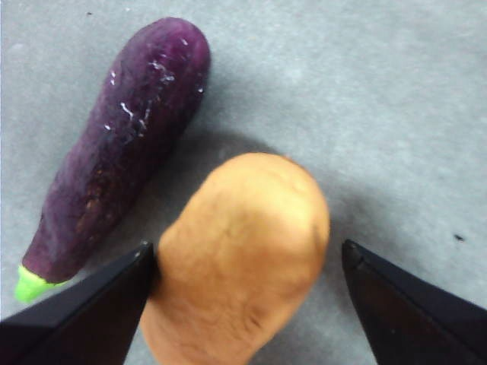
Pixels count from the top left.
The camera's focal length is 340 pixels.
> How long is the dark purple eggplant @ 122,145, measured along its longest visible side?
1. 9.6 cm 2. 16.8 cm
2. 16.8 cm
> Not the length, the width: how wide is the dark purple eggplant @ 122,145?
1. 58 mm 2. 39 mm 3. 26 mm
2. 39 mm
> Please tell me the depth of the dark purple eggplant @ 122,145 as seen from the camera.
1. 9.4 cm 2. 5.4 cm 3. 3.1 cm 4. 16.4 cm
4. 16.4 cm
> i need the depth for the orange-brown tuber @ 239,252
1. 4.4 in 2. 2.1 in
1. 4.4 in
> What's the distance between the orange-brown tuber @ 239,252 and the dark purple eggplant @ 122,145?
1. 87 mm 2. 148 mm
1. 87 mm
